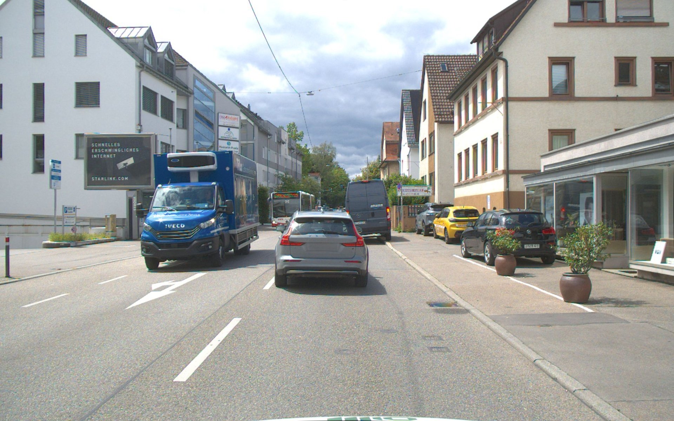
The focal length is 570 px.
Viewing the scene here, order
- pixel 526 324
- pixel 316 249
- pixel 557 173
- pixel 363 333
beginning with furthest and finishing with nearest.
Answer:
pixel 557 173, pixel 316 249, pixel 526 324, pixel 363 333

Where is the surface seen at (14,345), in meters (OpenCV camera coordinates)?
(-3.65, 1.47, 6.31)

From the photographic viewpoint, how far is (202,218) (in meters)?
15.0

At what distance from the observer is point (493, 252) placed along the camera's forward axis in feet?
48.8

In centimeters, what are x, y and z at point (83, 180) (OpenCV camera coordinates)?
(-1694, -163, 3700)

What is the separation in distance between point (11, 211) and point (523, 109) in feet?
107

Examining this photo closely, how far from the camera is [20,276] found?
546 inches

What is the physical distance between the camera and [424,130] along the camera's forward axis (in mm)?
45393

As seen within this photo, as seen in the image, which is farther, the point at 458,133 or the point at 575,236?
the point at 458,133

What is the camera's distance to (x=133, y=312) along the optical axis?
8.46 m

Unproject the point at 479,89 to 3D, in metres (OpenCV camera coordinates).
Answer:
(6.69, -5.49, 27.67)

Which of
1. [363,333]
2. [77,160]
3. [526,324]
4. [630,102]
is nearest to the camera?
[363,333]

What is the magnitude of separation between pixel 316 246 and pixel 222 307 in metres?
2.25

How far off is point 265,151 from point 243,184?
57.7 meters

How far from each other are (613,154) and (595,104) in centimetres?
1048

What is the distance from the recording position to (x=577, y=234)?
9368mm

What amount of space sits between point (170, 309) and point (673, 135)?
33.6 ft

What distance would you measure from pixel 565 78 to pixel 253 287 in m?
18.1

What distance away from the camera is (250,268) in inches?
586

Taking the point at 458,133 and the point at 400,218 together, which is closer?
the point at 458,133

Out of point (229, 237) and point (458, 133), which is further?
point (458, 133)

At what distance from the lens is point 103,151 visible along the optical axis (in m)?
30.2

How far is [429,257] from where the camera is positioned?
1808 centimetres
